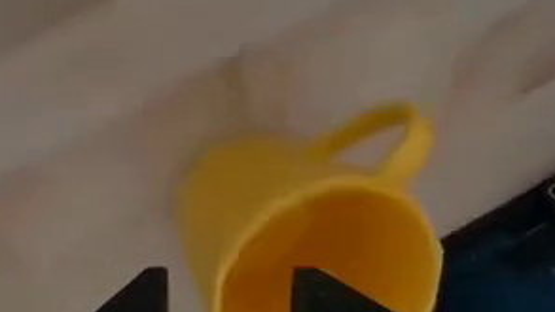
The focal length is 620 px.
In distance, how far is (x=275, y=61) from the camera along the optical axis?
29.8 centimetres

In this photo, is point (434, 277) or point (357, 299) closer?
point (357, 299)

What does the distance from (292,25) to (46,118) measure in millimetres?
122

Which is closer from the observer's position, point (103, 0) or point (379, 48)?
point (103, 0)

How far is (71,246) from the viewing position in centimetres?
29.1

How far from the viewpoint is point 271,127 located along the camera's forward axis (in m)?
0.310

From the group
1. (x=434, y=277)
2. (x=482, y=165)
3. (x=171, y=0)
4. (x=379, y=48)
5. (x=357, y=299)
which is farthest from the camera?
(x=482, y=165)

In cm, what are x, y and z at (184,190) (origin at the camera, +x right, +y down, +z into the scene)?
(-4.6, 1.7, 30.0)

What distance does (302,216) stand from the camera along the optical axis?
0.912 feet

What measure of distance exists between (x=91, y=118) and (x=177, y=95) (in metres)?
0.041

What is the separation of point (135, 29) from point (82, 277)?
12.7 cm

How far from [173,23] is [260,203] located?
10.5 centimetres

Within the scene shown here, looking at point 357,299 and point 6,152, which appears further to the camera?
point 6,152

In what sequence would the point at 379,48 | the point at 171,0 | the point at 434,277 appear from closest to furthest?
the point at 434,277 → the point at 171,0 → the point at 379,48

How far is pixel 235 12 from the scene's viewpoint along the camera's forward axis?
11.17 inches

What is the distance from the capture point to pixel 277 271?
0.923 ft

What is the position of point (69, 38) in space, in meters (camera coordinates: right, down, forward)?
(-0.091, -0.051, 0.260)

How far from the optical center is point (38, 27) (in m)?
0.254

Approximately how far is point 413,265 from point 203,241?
84 millimetres

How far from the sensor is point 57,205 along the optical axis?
282mm

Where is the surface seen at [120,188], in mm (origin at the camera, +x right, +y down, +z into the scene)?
(-77, 16, 291)

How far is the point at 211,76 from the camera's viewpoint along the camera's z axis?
28.9 cm

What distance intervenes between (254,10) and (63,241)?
0.470ft
